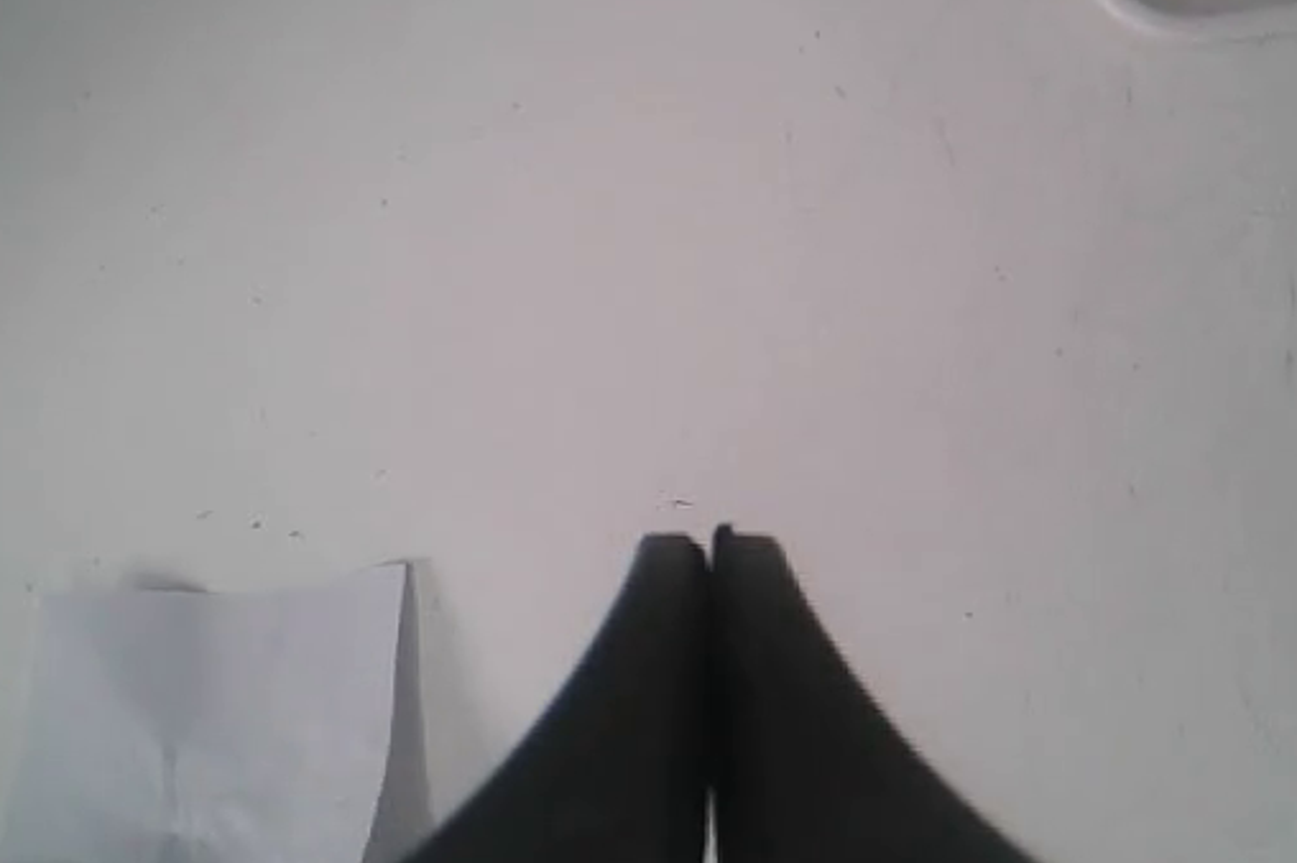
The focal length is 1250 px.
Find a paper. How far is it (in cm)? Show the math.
Pixel: (200, 774)
Edges: (21, 763), (386, 763)
Apparent size = 386 - 21 = 365 px
True size ≈ 10.1 cm
Depth = focal length · true size / apparent size = 1250 · 10.1 / 365 = 34.6 cm
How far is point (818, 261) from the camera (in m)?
0.34
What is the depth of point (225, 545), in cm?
35.6
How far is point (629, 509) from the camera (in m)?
0.34
